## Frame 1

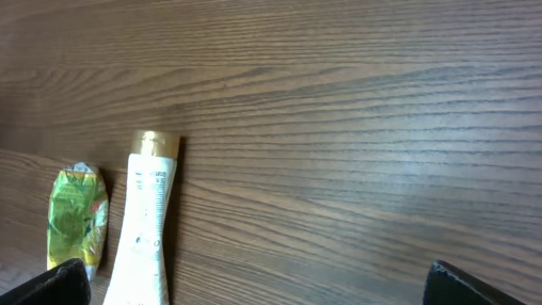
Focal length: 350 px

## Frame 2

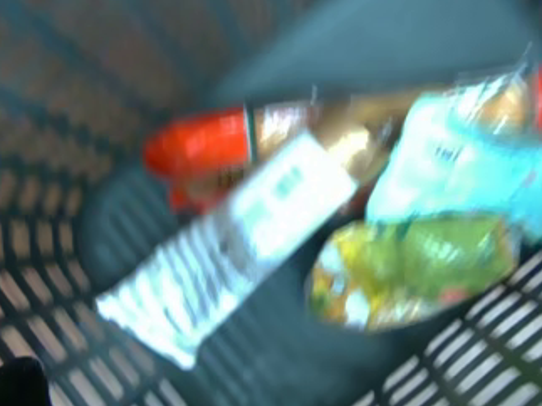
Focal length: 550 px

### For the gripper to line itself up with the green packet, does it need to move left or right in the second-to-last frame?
Left

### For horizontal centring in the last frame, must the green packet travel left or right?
Left

